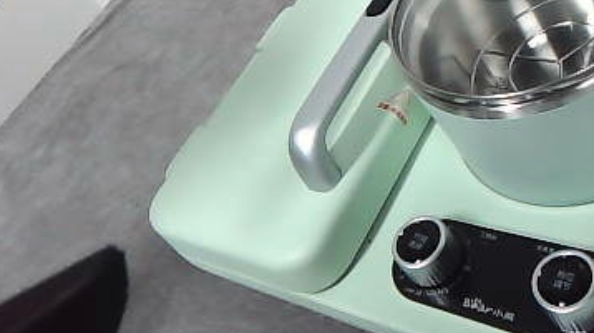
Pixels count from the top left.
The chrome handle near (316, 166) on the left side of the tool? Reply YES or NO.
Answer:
YES
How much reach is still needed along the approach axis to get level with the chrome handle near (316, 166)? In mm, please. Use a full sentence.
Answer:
The fingertips would draw level with the chrome handle near (316, 166) after a forward move of 278 mm.
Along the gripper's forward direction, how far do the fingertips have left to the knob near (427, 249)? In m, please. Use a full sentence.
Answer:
The remaining forward travel before the fingers are even with the knob near (427, 249) is 0.233 m.
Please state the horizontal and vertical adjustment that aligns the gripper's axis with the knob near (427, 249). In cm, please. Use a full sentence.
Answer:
The sideways and vertical offset from the gripper's axis to the knob near (427, 249) is 1.3 cm to the right and 15.0 cm down.
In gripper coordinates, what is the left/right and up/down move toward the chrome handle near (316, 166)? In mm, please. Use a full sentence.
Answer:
To line the gripper up with the chrome handle near (316, 166) in its own frame, it should move 49 mm to the left and 124 mm down.
